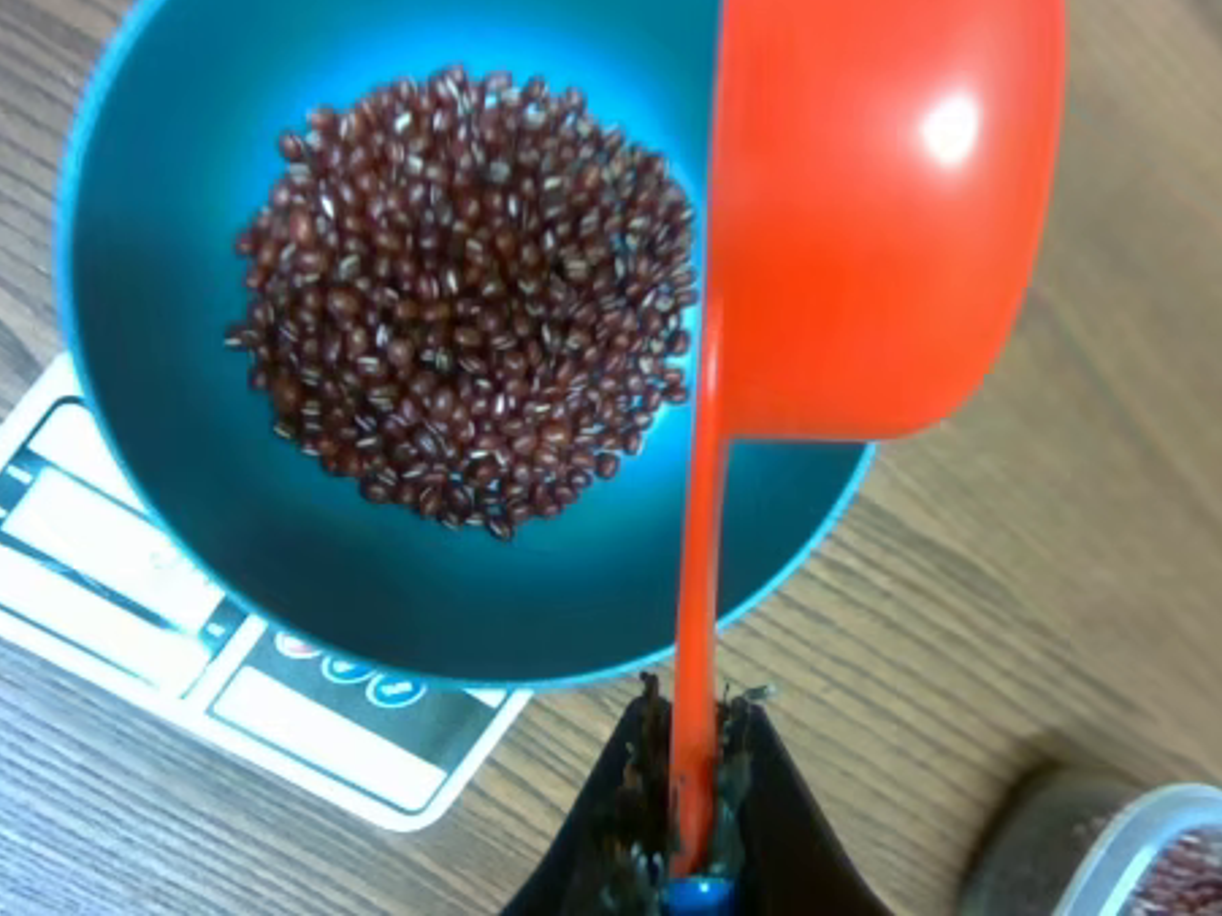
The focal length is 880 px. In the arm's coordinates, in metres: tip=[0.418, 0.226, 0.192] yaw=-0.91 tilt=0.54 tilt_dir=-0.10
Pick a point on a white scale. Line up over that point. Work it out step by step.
White scale: pixel (39, 554)
Going straight down, the gripper lands at: (508, 534)
Error right in the picture ≈ -0.111 m
Error up in the picture ≈ -0.005 m
Picture right, in the arm's axes = (cos(yaw), sin(yaw)) = (cos(-0.91), sin(-0.91)) = (0.614, -0.790)
Picture up, in the arm's axes = (-sin(yaw), cos(yaw)) = (0.790, 0.614)
Move = error right × picture right + error up × picture up = -0.111 × (0.614, -0.790) + (-0.005) × (0.790, 0.614) = (-0.072, 0.085) m
Target = tip + move = (0.418, 0.226) + (-0.072, 0.085) = (0.346, 0.311) m
Length of the move = √((-0.072)² + 0.085²) = 0.111 m
Lined up before the move (within 0.02 m)? 0.111 ≥ 0.02, so no
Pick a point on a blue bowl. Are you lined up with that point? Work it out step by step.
Blue bowl: pixel (275, 23)
Going straight down, the gripper lands at: (508, 534)
Error right in the picture ≈ -0.052 m
Error up in the picture ≈ 0.113 m
Picture right, in the arm's axes = (cos(yaw), sin(yaw)) = (cos(-0.91), sin(-0.91)) = (0.614, -0.790)
Picture up, in the arm's axes = (-sin(yaw), cos(yaw)) = (0.790, 0.614)
Move = error right × picture right + error up × picture up = -0.052 × (0.614, -0.790) + 0.113 × (0.790, 0.614) = (0.057, 0.110) m
Target = tip + move = (0.418, 0.226) + (0.057, 0.110) = (0.475, 0.336) m
Length of the move = √(0.057² + 0.110²) = 0.124 m
Lined up (within 0.02 m)? 0.124 ≥ 0.02, so no
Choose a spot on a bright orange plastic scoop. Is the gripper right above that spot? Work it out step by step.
Bright orange plastic scoop: pixel (895, 39)
Going straight down, the gripper lands at: (508, 534)
Error right in the picture ≈ 0.013 m
Error up in the picture ≈ 0.072 m
Picture right, in the arm's axes = (cos(yaw), sin(yaw)) = (cos(-0.91), sin(-0.91)) = (0.614, -0.790)
Picture up, in the arm's axes = (-sin(yaw), cos(yaw)) = (0.790, 0.614)
Move = error right × picture right + error up × picture up = 0.013 × (0.614, -0.790) + 0.072 × (0.790, 0.614) = (0.065, 0.034) m
Target = tip + move = (0.418, 0.226) + (0.065, 0.034) = (0.483, 0.260) m
Length of the move = √(0.065² + 0.034²) = 0.073 m
Lined up (within 0.02 m)? 0.073 ≥ 0.02, so no
